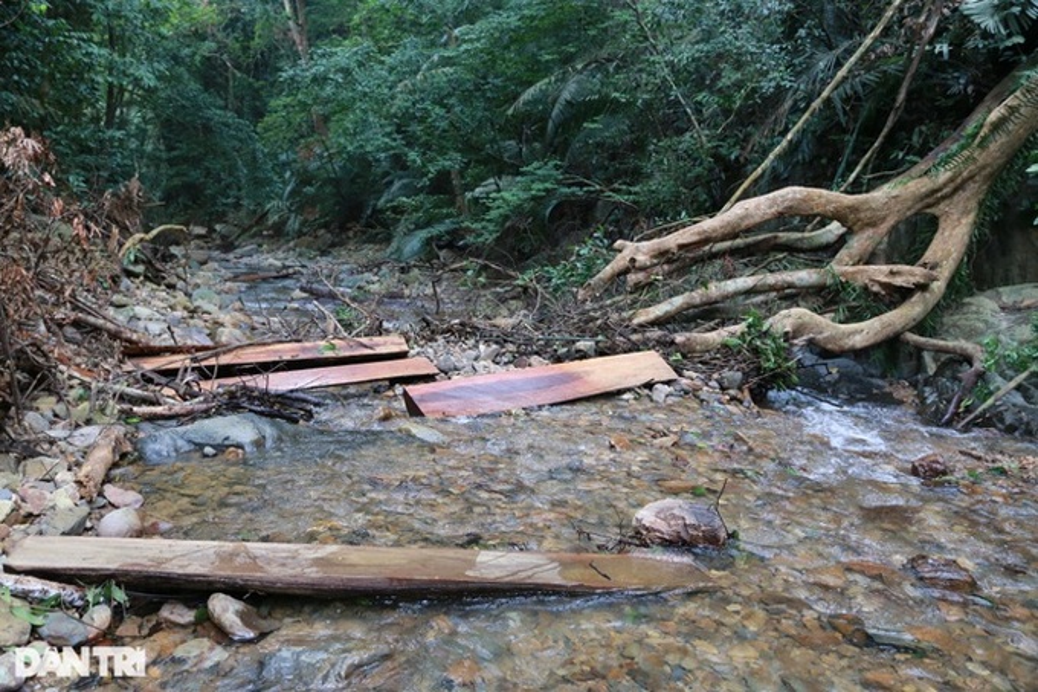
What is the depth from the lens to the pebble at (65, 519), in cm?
231.8
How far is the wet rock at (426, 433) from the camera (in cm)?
376.0
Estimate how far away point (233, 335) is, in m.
5.88
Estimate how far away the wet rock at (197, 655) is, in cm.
178.3
